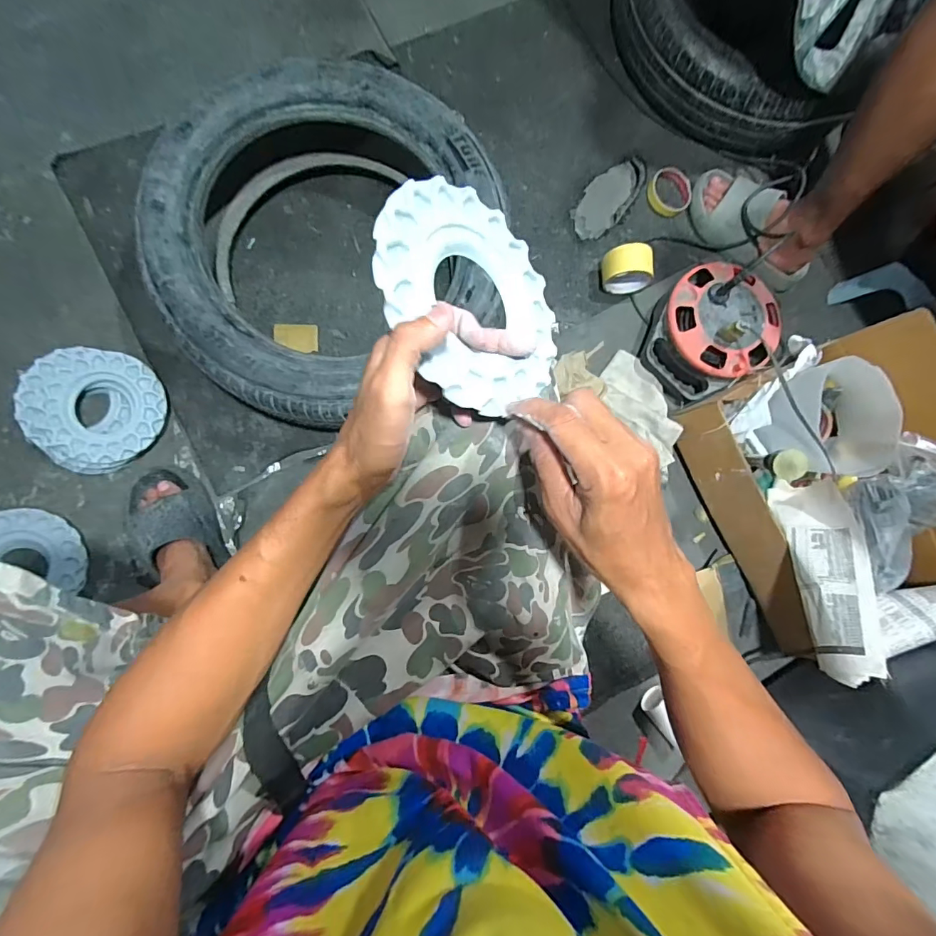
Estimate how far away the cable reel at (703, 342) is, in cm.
79.6
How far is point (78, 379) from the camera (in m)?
0.668
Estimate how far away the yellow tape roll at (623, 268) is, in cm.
81.1
